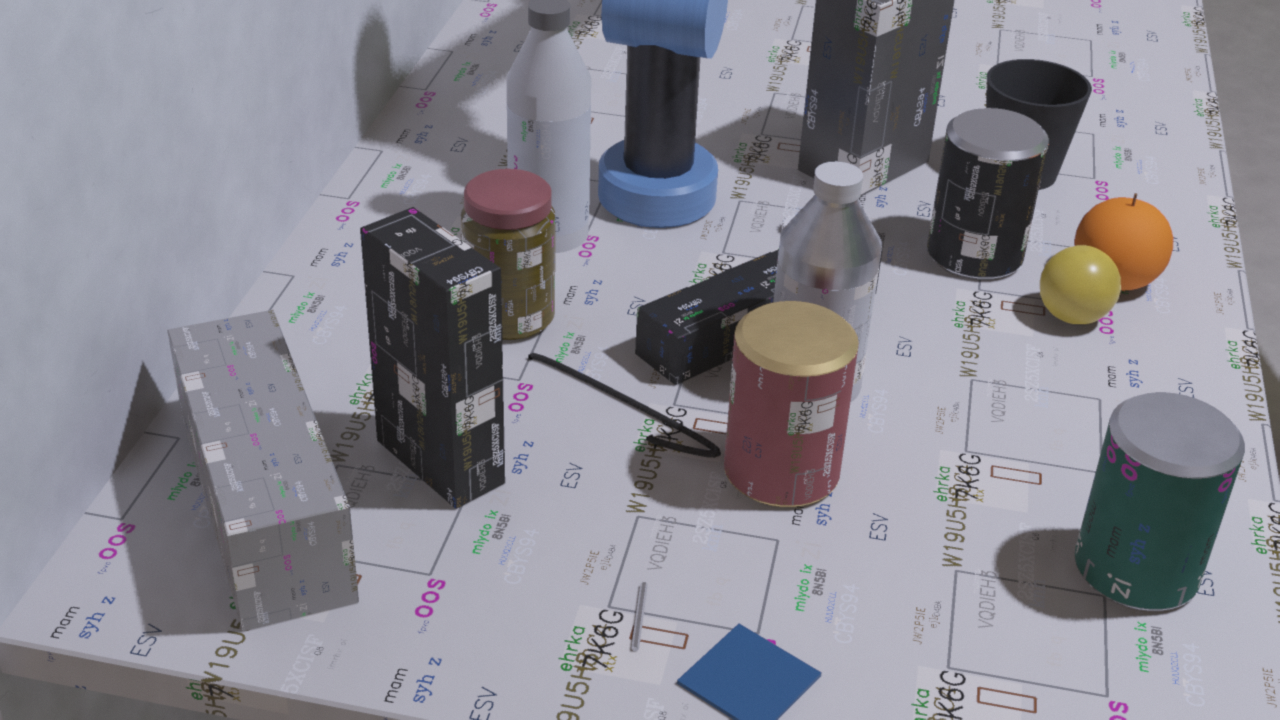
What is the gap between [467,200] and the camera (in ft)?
3.55

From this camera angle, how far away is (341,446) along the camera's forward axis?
3.399ft

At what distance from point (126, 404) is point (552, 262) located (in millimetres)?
297

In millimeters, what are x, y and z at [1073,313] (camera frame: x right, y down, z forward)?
(308, -33, 1149)

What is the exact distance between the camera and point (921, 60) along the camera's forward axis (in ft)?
4.20

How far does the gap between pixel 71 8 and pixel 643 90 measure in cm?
46.0

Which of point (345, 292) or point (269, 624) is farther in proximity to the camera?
point (345, 292)

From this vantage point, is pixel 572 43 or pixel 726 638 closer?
pixel 726 638

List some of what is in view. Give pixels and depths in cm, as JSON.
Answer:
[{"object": "jar", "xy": [515, 243], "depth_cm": 108.1}, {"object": "bottle", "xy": [552, 118], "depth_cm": 115.8}]

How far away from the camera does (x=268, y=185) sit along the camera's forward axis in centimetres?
117.9

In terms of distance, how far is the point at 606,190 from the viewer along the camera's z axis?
4.145ft

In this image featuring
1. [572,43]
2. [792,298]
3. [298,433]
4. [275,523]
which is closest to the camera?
[275,523]

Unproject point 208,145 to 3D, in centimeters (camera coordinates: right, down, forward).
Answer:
(-28.5, -14.2, 106.9)

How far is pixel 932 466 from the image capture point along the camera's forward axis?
3.413ft

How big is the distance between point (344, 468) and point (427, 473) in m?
0.06

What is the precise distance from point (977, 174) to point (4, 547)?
2.279 ft

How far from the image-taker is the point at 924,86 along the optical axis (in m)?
1.30

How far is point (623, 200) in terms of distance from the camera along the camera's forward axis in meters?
1.25
